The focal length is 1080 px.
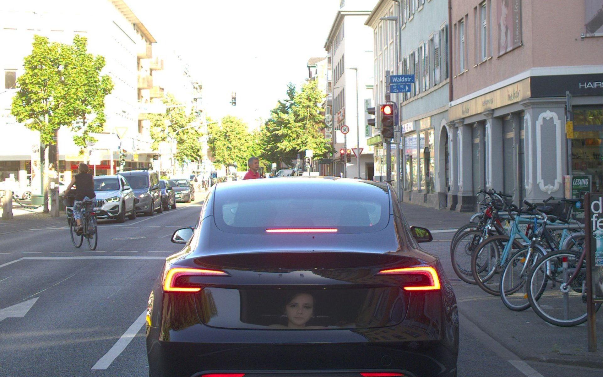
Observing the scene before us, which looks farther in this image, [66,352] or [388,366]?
[66,352]

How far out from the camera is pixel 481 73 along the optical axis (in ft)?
117

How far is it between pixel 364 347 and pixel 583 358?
11.2 feet

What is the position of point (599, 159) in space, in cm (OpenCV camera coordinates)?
(906, -75, 3250)

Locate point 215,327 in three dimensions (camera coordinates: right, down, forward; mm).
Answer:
(-447, 755, 5714)

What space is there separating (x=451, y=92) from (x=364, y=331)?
36960 mm

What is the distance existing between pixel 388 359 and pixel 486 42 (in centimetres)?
3033

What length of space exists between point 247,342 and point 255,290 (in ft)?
0.97

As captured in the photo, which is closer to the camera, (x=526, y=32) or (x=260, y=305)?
(x=260, y=305)

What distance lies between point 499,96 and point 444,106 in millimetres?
11635

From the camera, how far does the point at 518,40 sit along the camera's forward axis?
2981 cm

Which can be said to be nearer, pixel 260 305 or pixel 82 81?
pixel 260 305

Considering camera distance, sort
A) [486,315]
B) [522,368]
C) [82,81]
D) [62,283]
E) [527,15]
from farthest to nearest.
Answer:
[82,81], [527,15], [62,283], [486,315], [522,368]

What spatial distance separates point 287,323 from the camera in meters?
5.67

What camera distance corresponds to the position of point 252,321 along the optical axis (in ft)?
18.7

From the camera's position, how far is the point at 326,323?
5.69 m

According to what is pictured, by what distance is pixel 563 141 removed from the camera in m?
27.0

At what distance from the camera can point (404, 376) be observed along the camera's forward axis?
18.8 ft

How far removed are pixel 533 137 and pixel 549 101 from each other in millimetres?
1091

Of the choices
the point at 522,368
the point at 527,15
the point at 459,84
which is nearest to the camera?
the point at 522,368

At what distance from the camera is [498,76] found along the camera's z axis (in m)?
32.8

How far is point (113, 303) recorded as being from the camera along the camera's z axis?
12.5 metres

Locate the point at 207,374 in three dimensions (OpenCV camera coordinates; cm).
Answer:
(-49, 100, 569)
